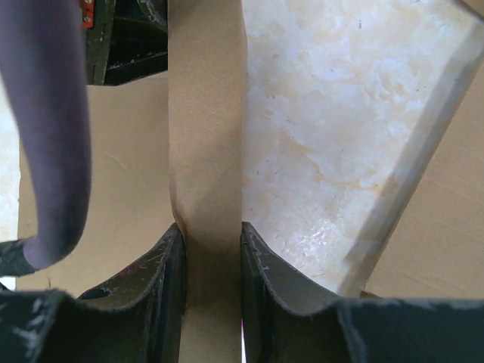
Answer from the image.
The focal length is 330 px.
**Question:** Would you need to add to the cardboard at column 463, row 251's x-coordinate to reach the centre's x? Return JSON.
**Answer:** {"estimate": "no"}

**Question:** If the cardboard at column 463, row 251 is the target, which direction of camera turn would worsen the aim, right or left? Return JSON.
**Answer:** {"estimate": "left"}

